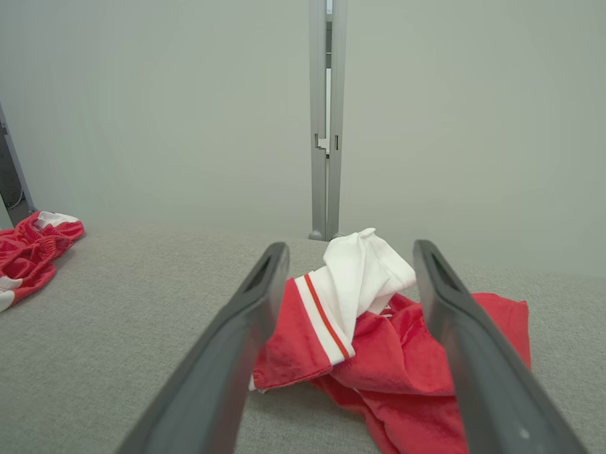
distance from the garment at (377,341) to point (169,297)? Round it.
Answer: roughly 26 cm
Tell me how far it is between point (549,282) and point (233,167). Round it.
Answer: roughly 75 cm
Which is closer to the camera if you compare the garment at (377,341) and point (544,217)?
Answer: the garment at (377,341)
What's the distance to point (549,282) from the camera position? Round it.
Answer: roughly 39 cm
Is point (112,376) nearer than 12 cm to the camera or not?
Answer: no
Range to point (465,244)? Round it.
Answer: roughly 75 cm
Estimate the distance between the camera and point (387,212). Round it.
Answer: roughly 79 cm
Is point (169,297) more in the foreground than point (233,167)?
Answer: yes
